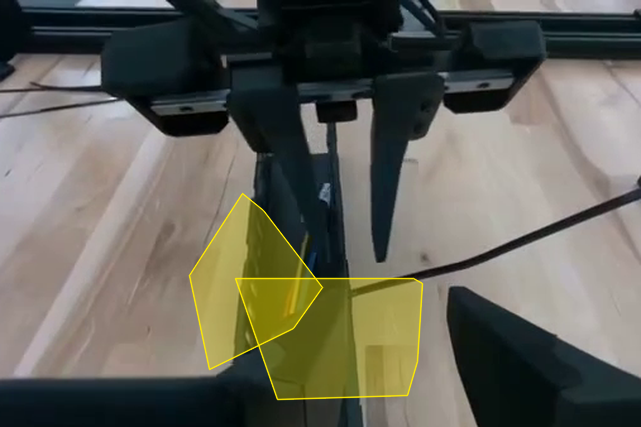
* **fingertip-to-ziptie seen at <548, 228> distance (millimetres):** 202
